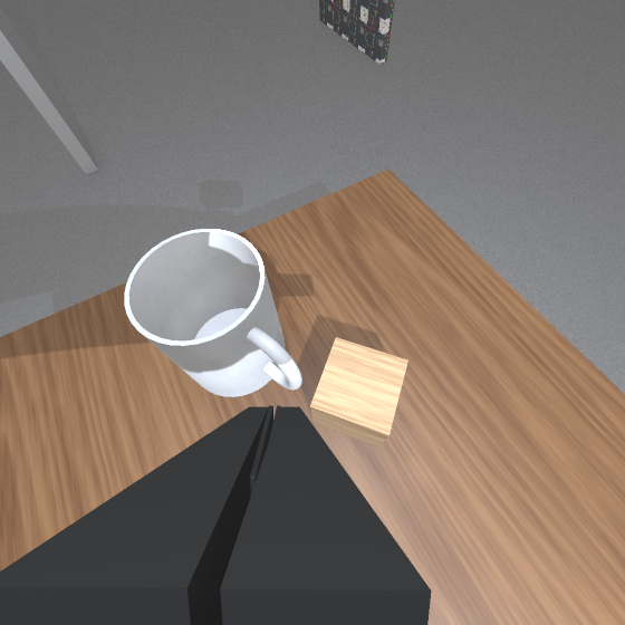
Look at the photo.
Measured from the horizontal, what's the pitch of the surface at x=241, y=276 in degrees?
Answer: 90 deg.
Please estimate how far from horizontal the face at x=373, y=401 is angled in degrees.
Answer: 0 deg.
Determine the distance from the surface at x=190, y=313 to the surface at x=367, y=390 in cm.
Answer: 16.3 centimeters.
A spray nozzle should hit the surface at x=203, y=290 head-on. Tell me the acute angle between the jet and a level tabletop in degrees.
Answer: 0 deg.
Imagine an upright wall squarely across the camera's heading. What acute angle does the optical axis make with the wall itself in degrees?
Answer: 29 deg.
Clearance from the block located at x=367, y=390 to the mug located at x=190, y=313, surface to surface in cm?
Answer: 1.1 centimeters.
